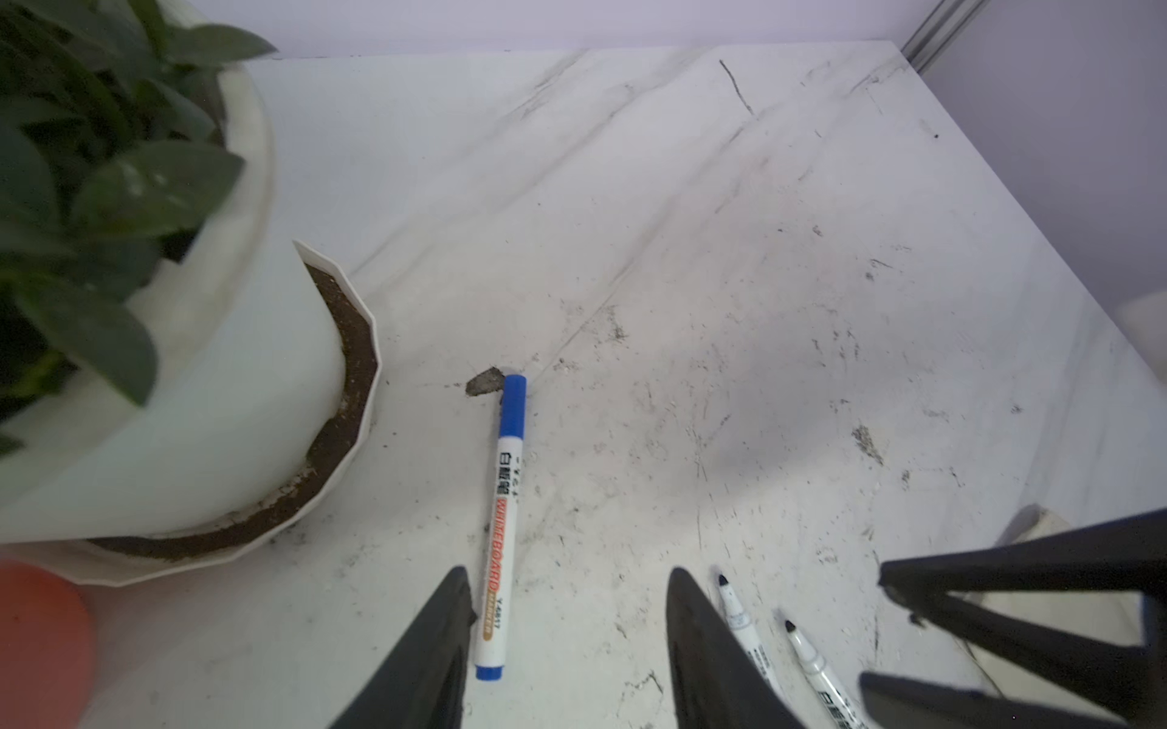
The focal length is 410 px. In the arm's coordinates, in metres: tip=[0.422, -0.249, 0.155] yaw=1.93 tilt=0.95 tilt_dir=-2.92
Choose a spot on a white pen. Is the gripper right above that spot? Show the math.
White pen: pixel (824, 681)
Where the gripper would land: (526, 586)
Gap right in the picture ≈ 0.156 m
Gap up in the picture ≈ -0.042 m
Picture right, in the arm's axes = (cos(yaw), sin(yaw)) = (cos(1.93), sin(1.93)) = (-0.352, 0.936)
Picture up, in the arm's axes = (-sin(yaw), cos(yaw)) = (-0.936, -0.352)
Move = gap right · picture right + gap up · picture up = 0.156 · (-0.352, 0.936) + (-0.042) · (-0.936, -0.352) = (-0.016, 0.161) m
Target = tip + move = (0.422, -0.249) + (-0.016, 0.161) = (0.406, -0.088) m
Length of the move = √((-0.016)² + 0.161²) = 0.162 m
Lined up (within 0.02 m)? 0.162 ≥ 0.02, so no
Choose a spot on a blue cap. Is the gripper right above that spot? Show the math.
Blue cap: pixel (516, 383)
Where the gripper would land: (526, 586)
Gap right in the picture ≈ -0.013 m
Gap up in the picture ≈ 0.097 m
Picture right, in the arm's axes = (cos(yaw), sin(yaw)) = (cos(1.93), sin(1.93)) = (-0.352, 0.936)
Picture up, in the arm's axes = (-sin(yaw), cos(yaw)) = (-0.936, -0.352)
Move = gap right · picture right + gap up · picture up = -0.013 · (-0.352, 0.936) + 0.097 · (-0.936, -0.352) = (-0.086, -0.046) m
Target = tip + move = (0.422, -0.249) + (-0.086, -0.046) = (0.336, -0.295) m
Length of the move = √((-0.086)² + (-0.046)²) = 0.098 m
Lined up (within 0.02 m)? 0.098 ≥ 0.02, so no
